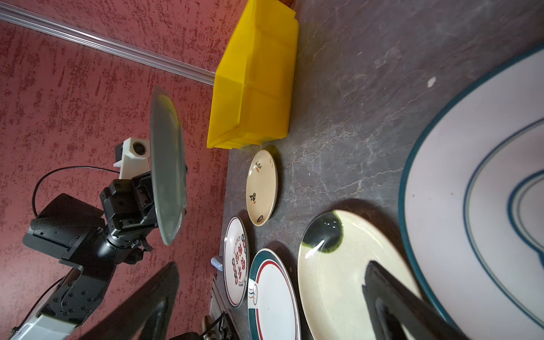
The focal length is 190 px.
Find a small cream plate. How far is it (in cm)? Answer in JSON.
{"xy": [261, 184], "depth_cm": 43.7}
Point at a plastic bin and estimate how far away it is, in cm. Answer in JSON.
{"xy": [255, 70], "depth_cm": 31.5}
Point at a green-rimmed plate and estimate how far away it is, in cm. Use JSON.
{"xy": [272, 309], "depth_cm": 33.0}
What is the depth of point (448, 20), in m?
0.16
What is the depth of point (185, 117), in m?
0.74
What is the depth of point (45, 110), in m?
0.56
